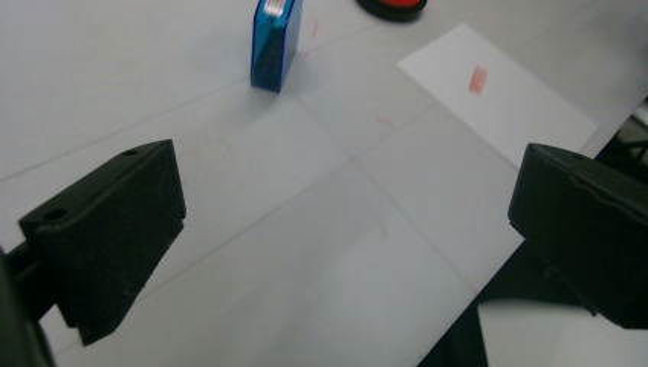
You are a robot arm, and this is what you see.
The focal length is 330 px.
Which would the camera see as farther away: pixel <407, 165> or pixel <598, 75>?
pixel <598, 75>

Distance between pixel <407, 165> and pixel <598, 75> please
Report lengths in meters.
0.246

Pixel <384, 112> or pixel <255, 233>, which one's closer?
pixel <255, 233>

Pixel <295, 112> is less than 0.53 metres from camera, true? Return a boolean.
true

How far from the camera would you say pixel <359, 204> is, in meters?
0.199

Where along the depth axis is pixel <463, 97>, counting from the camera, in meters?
0.263

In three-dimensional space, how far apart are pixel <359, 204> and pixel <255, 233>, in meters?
0.063

